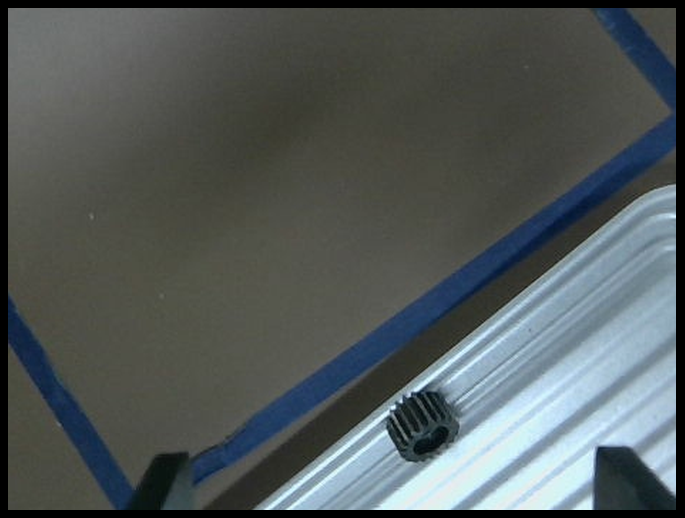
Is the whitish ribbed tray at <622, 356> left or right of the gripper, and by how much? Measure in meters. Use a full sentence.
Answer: The sideways correction needed to align the end effector with the whitish ribbed tray at <622, 356> is 0.082 metres right.
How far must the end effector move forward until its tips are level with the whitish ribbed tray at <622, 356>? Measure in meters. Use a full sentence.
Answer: To be level with the whitish ribbed tray at <622, 356>, the gripper must still advance 0.062 metres.
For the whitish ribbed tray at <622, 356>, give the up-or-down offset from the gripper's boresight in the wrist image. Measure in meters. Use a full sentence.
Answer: The up/down move of the end effector in its own frame that lines it up with the whitish ribbed tray at <622, 356> is 0.008 metres up.
